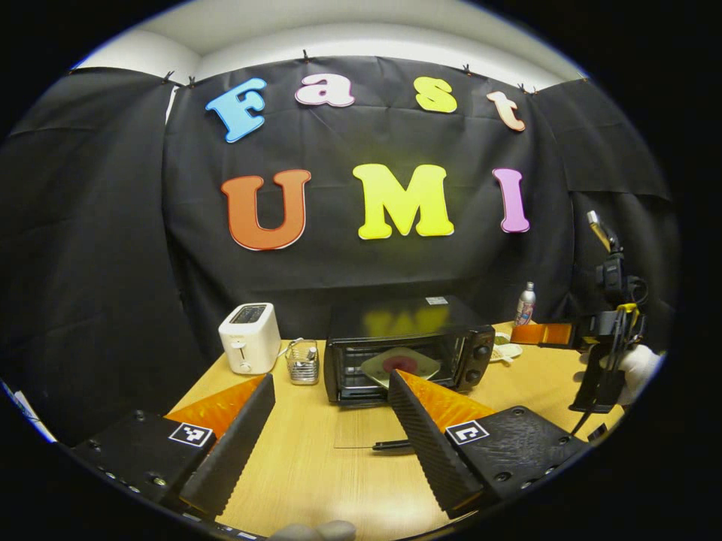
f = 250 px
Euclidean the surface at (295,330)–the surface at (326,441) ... 48.7 centimetres.
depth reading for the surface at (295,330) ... 76.5 centimetres.
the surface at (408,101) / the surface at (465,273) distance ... 77.2 centimetres.
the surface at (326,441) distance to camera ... 32.0 centimetres.
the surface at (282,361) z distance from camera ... 58.2 centimetres.
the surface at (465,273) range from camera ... 77.9 centimetres.
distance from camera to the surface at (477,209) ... 76.2 centimetres.
